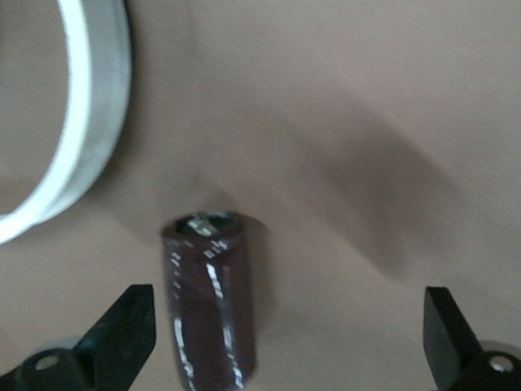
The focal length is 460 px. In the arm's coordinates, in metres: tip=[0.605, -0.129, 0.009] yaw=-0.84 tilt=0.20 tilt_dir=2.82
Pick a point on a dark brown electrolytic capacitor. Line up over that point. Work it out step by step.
Dark brown electrolytic capacitor: pixel (212, 305)
Spot straight below the gripper: (296, 294)
Error right in the image ≈ -0.024 m
Error up in the image ≈ 0.008 m (measured parallel to the ground, though from here the point appears below the landing spot)
Image right, in the arm's axes = (cos(yaw), sin(yaw)) = (cos(-0.84), sin(-0.84)) = (0.667, -0.745)
Image up, in the arm's axes = (-sin(yaw), cos(yaw)) = (0.745, 0.667)
Move = error right × image right + error up × image up = -0.024 × (0.667, -0.745) + 0.008 × (0.745, 0.667) = (-0.010, 0.023) m
Target = tip + move = (0.605, -0.129) + (-0.010, 0.023) = (0.595, -0.106) m
Distance to move = √((-0.010)² + 0.023²) = 0.025 m
Already lined up (within 0.02 m)? 0.025 ≥ 0.02, so no
